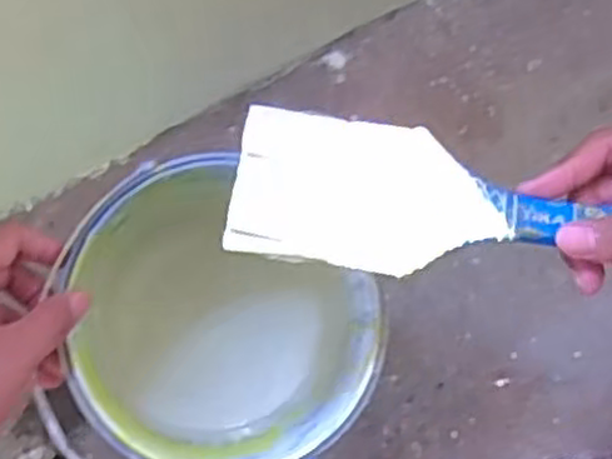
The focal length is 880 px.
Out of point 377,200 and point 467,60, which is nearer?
point 377,200

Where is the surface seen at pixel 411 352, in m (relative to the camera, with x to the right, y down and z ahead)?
(0.079, 0.092, 0.656)

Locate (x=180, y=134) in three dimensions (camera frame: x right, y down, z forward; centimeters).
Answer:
(-10.0, -7.6, 70.1)

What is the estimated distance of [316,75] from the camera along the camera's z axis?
2.287ft

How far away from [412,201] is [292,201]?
5.7 cm

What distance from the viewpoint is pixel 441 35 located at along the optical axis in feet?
2.27

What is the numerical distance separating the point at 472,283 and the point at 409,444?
0.13m

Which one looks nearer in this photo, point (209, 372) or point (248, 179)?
point (248, 179)

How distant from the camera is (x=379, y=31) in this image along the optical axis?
69.4 cm

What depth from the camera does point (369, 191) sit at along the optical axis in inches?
16.46

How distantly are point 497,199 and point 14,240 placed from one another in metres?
0.24

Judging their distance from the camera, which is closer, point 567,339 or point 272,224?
point 272,224

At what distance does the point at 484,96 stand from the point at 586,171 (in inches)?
10.95

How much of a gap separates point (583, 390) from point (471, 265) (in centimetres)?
12.2

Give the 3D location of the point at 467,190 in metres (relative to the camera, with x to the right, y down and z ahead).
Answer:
(0.076, -0.018, 0.416)

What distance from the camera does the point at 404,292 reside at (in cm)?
66.0

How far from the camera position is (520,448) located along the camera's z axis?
0.64m

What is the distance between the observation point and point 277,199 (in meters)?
0.41

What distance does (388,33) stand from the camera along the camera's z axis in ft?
2.28

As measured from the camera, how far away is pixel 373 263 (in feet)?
1.34

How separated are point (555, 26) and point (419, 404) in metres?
0.30
